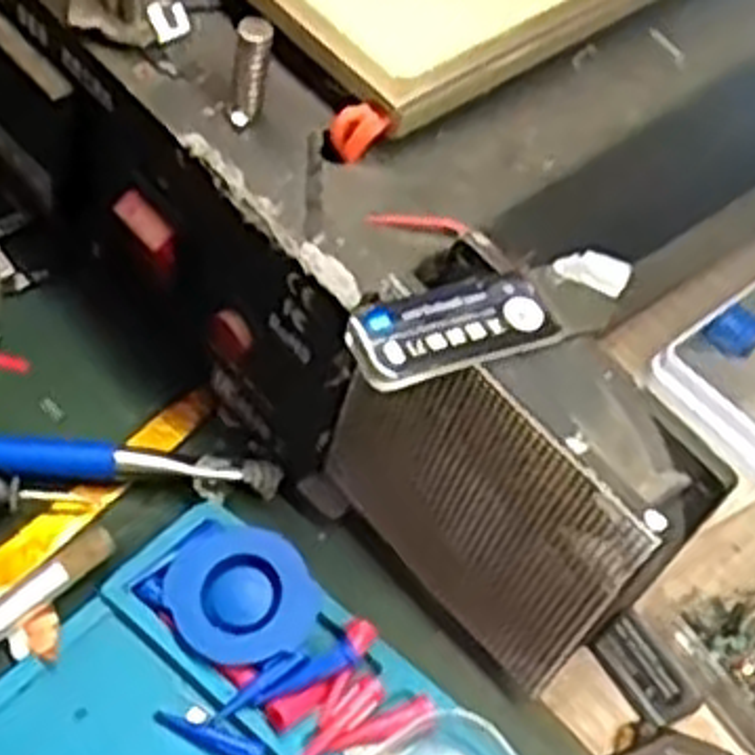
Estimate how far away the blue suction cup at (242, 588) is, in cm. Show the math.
Edges: (160, 595), (323, 595)
True size ~ 4.0 cm
Size in the image = 323 - 160 = 163 px
Focal length ~ 1280 px
Depth = focal length * true size / size in the image = 1280 * 4.0 / 163 = 31.4 cm
